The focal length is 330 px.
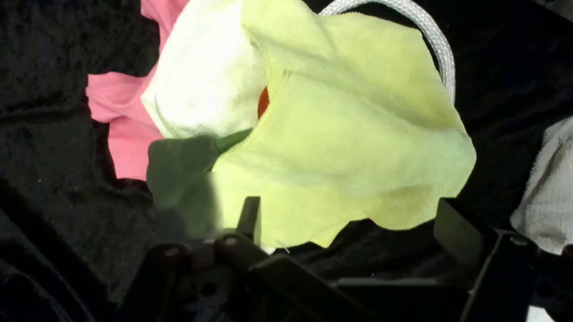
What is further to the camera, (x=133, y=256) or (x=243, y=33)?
(x=133, y=256)

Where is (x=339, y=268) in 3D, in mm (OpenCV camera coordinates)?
(55, 113, 351)

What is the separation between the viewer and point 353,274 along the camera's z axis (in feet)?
1.147

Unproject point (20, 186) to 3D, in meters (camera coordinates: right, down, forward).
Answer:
(-0.307, 0.027, 0.377)

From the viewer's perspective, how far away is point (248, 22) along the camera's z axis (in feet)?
0.878

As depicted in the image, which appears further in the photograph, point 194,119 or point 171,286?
point 194,119

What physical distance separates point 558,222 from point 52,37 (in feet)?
1.722

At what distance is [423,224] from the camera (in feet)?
1.112

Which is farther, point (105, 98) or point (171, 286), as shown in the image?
point (105, 98)

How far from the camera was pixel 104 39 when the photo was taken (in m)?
0.352

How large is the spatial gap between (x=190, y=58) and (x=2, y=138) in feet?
0.879

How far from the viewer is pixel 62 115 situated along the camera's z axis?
14.29 inches

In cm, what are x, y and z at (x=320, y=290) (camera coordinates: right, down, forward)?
(0.8, 3.3, 8.4)

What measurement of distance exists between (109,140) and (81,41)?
0.365 feet

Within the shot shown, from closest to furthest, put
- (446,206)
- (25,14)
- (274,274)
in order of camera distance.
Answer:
(274,274)
(446,206)
(25,14)

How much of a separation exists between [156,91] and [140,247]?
7.31 inches

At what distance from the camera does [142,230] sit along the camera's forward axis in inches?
14.50

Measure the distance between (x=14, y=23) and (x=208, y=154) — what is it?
0.286 metres

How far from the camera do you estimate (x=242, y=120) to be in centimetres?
29.1

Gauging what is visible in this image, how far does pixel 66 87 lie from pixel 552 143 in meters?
0.503

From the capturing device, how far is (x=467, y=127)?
326mm

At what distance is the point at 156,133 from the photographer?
0.350 meters

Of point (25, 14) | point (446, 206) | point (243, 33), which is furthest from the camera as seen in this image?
point (25, 14)
